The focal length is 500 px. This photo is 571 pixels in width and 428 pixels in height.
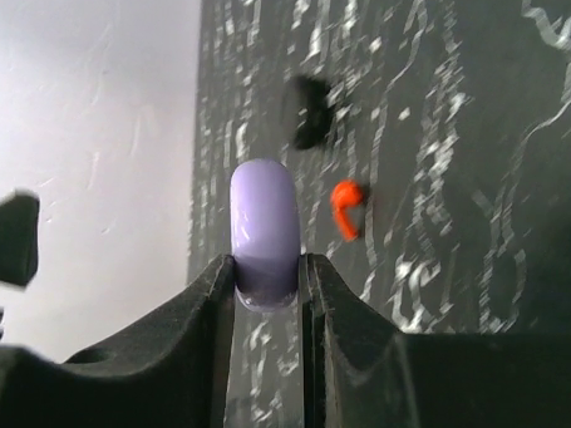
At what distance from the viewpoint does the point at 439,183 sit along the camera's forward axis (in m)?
0.209

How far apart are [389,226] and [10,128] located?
624 millimetres

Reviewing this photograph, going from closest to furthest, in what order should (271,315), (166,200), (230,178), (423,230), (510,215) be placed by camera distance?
(510,215) → (423,230) → (271,315) → (230,178) → (166,200)

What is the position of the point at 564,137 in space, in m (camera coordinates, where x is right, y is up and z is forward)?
(0.088, 0.024, 0.152)

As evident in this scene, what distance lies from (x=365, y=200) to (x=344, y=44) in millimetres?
96

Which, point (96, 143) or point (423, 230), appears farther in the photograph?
point (96, 143)

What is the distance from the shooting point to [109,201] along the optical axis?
755 millimetres

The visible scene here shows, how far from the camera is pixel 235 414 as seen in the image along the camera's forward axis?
0.507 meters

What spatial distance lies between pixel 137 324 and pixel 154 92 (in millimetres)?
687

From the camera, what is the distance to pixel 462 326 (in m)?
0.196

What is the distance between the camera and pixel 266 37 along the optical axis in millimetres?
426

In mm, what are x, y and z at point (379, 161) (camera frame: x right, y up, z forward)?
(49, 27, 255)

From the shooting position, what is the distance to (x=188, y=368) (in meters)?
0.074

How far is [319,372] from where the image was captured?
0.089 meters

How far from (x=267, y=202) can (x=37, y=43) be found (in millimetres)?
651

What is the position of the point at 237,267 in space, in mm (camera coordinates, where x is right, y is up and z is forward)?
(-14, -15, 141)

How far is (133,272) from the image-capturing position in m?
0.803

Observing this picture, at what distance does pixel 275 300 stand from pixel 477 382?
0.112 metres

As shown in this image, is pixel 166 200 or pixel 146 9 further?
pixel 166 200

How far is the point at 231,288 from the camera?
12.8 cm

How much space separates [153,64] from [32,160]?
0.719 feet

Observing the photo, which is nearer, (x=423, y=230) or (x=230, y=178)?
(x=423, y=230)

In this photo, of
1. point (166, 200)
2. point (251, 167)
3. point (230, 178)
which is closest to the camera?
point (251, 167)
